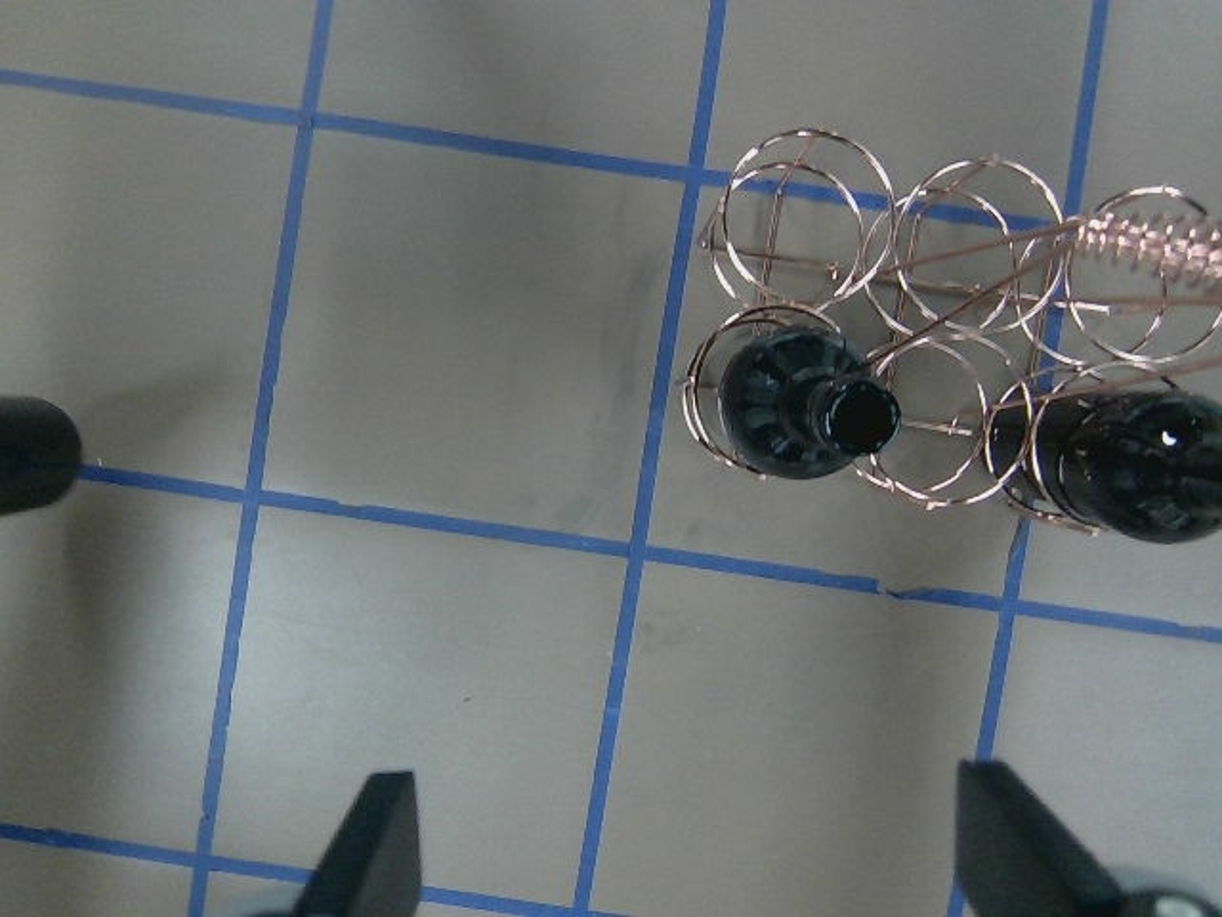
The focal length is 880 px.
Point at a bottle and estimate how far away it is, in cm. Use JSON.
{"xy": [1131, 463], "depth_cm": 39.4}
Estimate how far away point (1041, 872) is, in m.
0.12
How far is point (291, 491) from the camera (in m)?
0.56
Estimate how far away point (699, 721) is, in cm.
56.3
